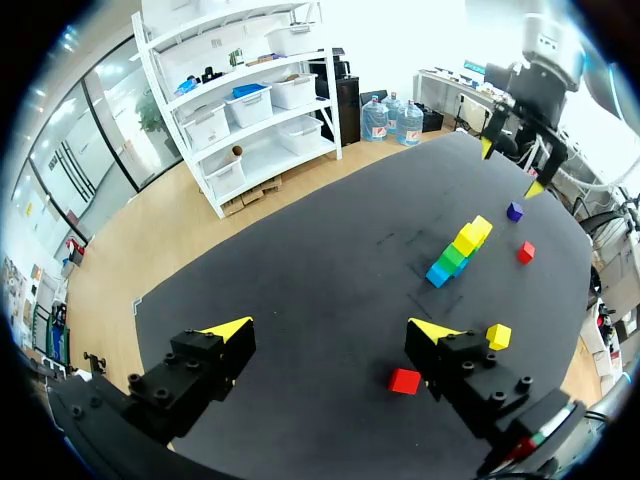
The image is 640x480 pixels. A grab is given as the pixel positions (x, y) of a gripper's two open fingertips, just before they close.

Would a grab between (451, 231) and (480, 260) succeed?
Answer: Yes

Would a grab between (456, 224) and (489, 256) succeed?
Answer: Yes

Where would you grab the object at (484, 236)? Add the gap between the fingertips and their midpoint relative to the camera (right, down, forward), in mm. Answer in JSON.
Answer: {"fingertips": [[450, 235], [476, 260]], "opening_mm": 55, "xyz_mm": [196, 5, 264]}

